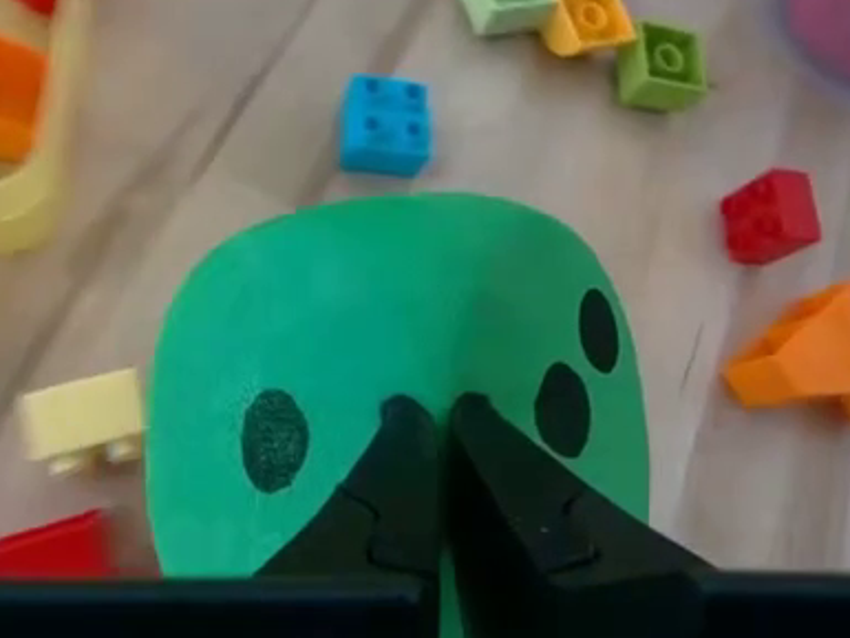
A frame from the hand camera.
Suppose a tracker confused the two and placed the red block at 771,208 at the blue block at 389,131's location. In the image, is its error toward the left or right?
Left
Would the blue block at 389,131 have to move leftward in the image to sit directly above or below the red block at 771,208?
No
